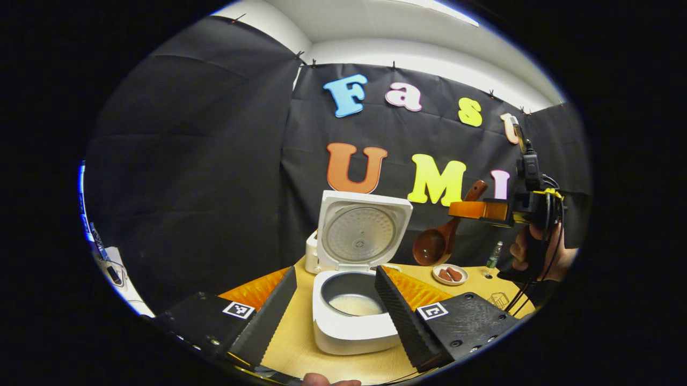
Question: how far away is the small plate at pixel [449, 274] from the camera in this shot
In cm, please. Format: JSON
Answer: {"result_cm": 60.6}

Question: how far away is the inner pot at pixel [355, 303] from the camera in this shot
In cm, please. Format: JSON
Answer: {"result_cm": 40.6}

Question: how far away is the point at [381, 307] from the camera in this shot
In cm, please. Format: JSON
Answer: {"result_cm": 39.0}

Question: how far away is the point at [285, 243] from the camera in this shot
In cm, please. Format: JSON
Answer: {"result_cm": 92.0}

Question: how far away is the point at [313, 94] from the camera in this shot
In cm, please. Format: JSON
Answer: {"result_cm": 84.1}

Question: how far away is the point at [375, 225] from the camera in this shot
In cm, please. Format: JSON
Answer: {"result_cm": 41.8}

